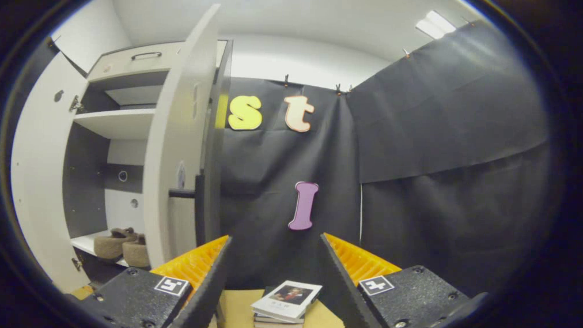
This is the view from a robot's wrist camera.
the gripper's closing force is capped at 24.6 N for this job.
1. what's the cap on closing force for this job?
24.6 N
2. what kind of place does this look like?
it looks like an indoor space with an open cabinet and dark sheets hung up around it.
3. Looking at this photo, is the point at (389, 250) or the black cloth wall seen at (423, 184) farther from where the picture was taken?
the point at (389, 250)
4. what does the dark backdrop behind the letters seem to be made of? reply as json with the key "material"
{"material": "fabric"}
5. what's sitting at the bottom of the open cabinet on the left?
a pair of brown shoes or slippers
